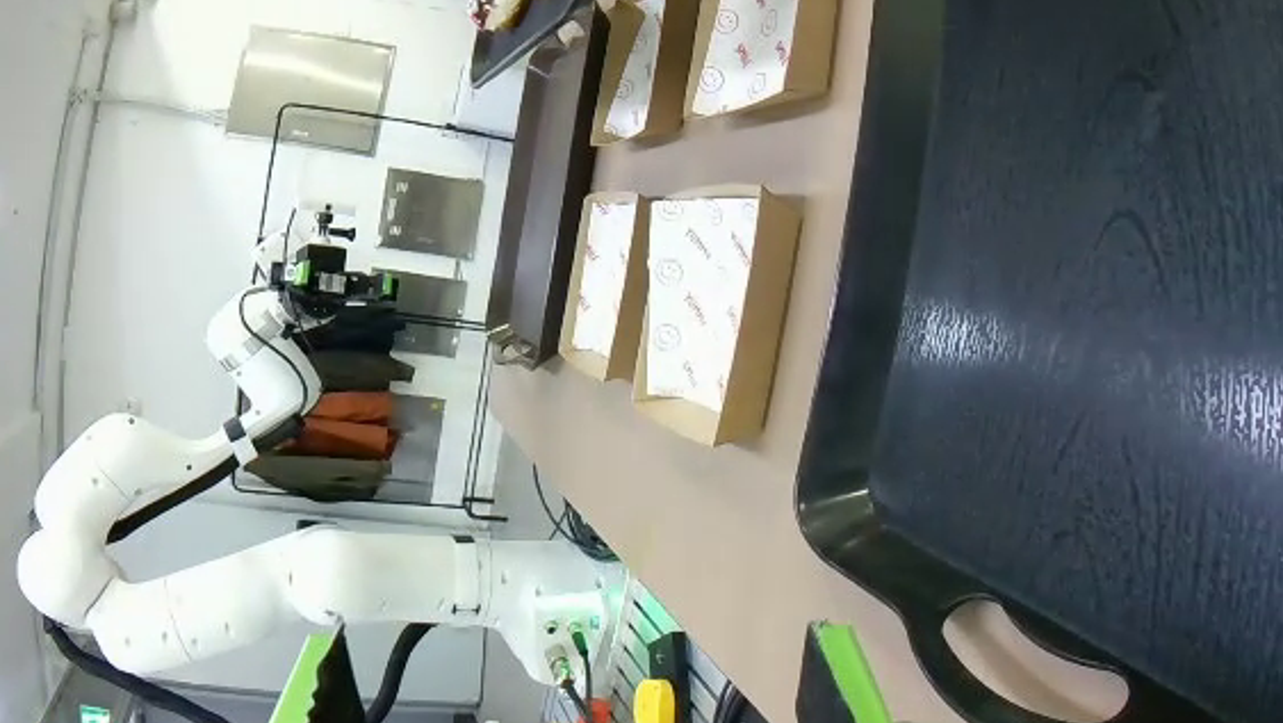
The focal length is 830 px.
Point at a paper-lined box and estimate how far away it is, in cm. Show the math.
Location: (721, 242)
Endpoints: (698, 440), (730, 184)
Size in pixels = √((730 - 698)² + (440 - 184)²) = 258 px
Actual size ≈ 15.3 cm
Depth = focal length × actual size / size in pixels = 830 × 15.3 / 258 = 49.2 cm
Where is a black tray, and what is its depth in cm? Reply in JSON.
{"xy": [1044, 436], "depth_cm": 25.4}
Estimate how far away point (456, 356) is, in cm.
457.1
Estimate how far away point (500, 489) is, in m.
4.61
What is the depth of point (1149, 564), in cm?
20.6
